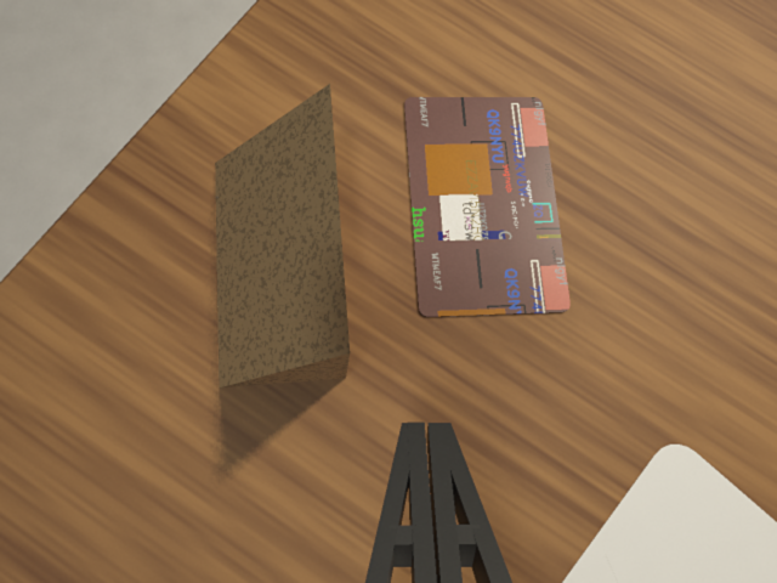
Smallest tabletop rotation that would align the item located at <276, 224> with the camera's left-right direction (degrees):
85
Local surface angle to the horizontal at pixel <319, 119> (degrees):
48
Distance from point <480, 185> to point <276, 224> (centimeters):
8.0
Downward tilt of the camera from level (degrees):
73
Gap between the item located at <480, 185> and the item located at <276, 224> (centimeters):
2.7
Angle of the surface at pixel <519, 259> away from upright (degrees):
90
